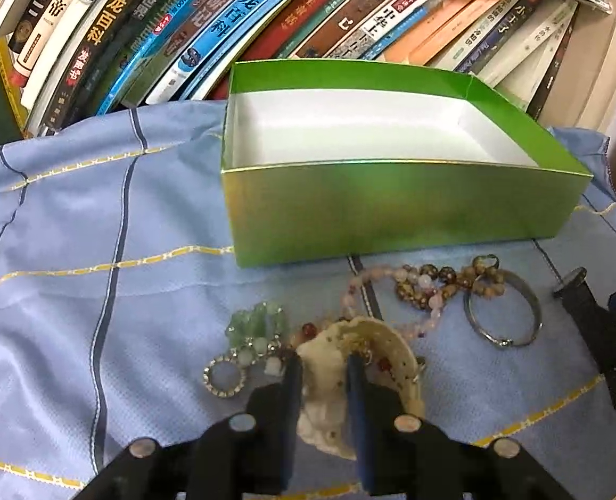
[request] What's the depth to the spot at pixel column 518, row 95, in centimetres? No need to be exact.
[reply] 34 centimetres
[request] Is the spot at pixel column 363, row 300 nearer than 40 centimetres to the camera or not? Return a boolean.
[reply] true
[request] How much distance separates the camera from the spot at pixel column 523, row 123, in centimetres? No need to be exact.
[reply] 26 centimetres
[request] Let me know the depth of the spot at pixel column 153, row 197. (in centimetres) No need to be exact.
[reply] 25 centimetres
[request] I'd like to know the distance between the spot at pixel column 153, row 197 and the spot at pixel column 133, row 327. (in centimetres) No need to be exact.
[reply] 12 centimetres
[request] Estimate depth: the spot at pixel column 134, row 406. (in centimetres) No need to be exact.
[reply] 14 centimetres
